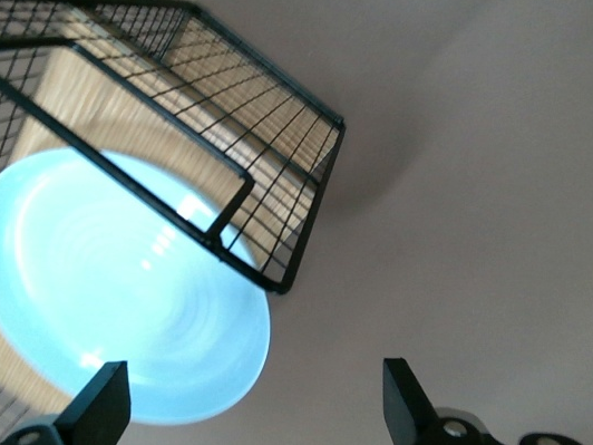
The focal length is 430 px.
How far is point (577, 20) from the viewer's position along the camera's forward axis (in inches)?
11.77

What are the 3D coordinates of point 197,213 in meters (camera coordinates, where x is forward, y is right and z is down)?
(0.204, -0.047, -0.004)

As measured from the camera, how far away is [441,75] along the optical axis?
330 millimetres

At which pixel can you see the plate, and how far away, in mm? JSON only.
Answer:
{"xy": [116, 288], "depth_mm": 259}

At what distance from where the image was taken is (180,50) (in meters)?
0.301

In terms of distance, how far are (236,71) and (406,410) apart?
0.241m

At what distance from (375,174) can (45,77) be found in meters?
0.256

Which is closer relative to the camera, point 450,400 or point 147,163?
point 147,163

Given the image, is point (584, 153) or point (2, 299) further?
point (584, 153)

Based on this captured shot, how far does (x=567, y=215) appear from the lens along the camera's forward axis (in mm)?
359

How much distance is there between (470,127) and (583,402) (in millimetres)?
306

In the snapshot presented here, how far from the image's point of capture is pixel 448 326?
0.426 m

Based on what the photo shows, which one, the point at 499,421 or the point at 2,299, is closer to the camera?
the point at 2,299

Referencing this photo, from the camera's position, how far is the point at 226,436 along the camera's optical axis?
56.2 centimetres

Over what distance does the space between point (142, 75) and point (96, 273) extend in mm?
128

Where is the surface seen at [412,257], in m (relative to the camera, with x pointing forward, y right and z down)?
(0.402, 0.107, 0.032)

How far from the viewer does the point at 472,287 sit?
40.4cm

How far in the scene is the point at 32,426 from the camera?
0.351 ft
